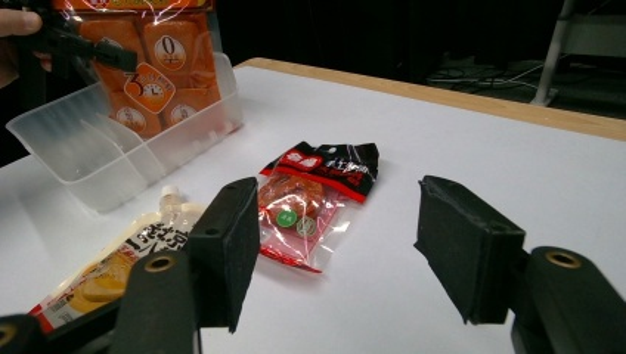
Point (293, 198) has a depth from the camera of 28.1 cm.
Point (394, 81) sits 50.6 cm from the camera.
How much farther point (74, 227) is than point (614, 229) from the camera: 11.4 cm.
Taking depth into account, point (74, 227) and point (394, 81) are 46.6 cm apart.
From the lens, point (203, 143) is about 40.4 cm away.
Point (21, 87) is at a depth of 38.4 cm.
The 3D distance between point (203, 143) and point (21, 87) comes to 22.3 cm.
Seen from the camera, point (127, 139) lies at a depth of 39.1 cm.
